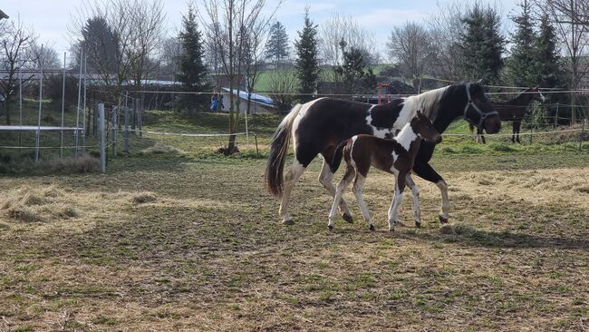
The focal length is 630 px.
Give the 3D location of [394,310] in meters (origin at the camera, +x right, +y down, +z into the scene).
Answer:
(0.70, 1.01, 4.45)

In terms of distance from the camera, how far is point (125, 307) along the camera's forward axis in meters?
4.49

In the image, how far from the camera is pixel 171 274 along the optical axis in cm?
552

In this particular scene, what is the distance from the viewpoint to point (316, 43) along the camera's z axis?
1646 inches

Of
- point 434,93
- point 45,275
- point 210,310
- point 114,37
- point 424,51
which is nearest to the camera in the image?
point 210,310

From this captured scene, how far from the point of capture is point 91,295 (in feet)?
15.7

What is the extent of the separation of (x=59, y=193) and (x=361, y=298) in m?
7.16

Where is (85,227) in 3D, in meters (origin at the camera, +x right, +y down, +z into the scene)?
(-2.57, 0.75, 7.80)

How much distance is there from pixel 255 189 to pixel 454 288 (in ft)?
24.8

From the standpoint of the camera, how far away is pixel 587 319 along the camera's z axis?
4.22m

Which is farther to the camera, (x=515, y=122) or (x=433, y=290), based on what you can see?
(x=515, y=122)

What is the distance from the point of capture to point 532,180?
40.2ft

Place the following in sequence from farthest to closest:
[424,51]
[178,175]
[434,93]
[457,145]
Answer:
[424,51] → [457,145] → [178,175] → [434,93]

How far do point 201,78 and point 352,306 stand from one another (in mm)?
38078

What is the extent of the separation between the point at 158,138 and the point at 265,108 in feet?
44.8

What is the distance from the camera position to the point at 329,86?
4394 centimetres

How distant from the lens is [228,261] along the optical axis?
6.04 meters

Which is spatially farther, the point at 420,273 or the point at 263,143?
the point at 263,143

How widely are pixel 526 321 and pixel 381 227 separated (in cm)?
389

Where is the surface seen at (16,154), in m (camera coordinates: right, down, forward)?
(-7.40, -0.30, 16.91)

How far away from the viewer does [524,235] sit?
24.4 ft

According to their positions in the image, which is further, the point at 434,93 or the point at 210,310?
the point at 434,93

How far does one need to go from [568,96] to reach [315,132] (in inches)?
923
